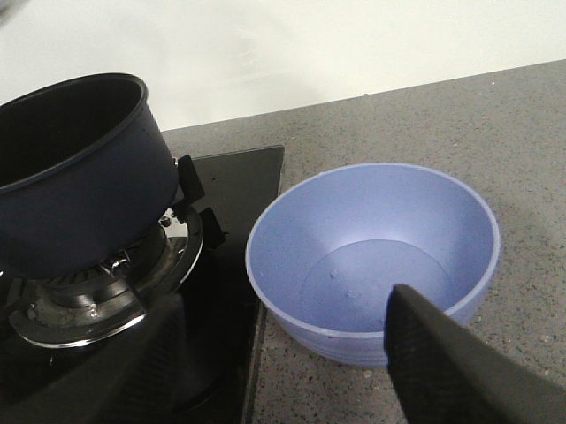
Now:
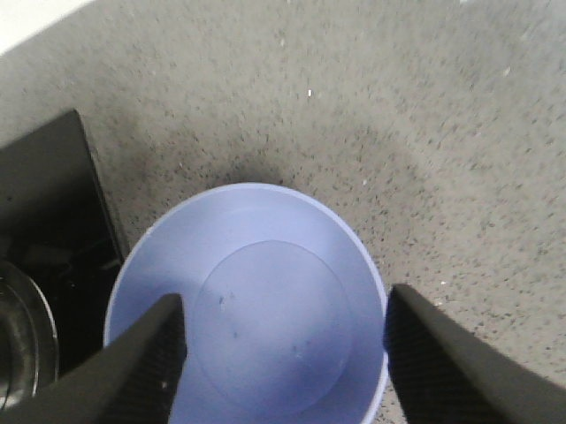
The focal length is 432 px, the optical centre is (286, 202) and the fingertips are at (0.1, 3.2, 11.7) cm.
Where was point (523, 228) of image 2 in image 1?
out of view
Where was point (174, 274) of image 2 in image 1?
[313, 229]
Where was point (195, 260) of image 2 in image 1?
[334, 227]
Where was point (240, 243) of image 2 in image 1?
[372, 234]
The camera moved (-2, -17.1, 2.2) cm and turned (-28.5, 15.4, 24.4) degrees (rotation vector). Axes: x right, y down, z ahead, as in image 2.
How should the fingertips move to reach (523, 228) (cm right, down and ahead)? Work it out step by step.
Same point in image 1: out of view, so can't triangulate
Estimated depth: about 26.2 cm
Right of the camera: about 14.2 cm
Down from the camera: about 1.5 cm
Offset = (right, down, depth) - fingertips = (14.2, 1.5, 26.2) - (0.1, 3.2, 11.7) = (14.1, -1.7, 14.5) cm
Between the fingers? no
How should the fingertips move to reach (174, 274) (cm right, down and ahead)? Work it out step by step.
Same point in image 1: (313, 229)
Lens distortion: small
Without the rotation = (313, 229) rotated by (28.5, -15.4, -24.4) degrees = (153, 17)
Shift in y = 17 - 274 = -257 px
Pixels from centre = 17 - 202 = -185 px
Depth = (focal length * move down - pixels from centre * move ahead) / shift = (432 * (-17.1) - (-185) * 2.2) / (-257) = (-7387.2 - (-407)) / (-257) = -6980.2 / (-257) = 27.2 cm
Right of the camera = (x - centre x) * depth / focal length = (174 - 286) * 27.2 / 432 = -7.1 cm
Down from the camera = (y - centre y) * depth / focal length = (274 - 202) * 27.2 / 432 = 4.5 cm
Offset = (right, down, depth) - fingertips = (-7.1, 4.5, 27.2) - (0.1, 3.2, 11.7) = (-7.2, 1.3, 15.5) cm
Between the fingers? no
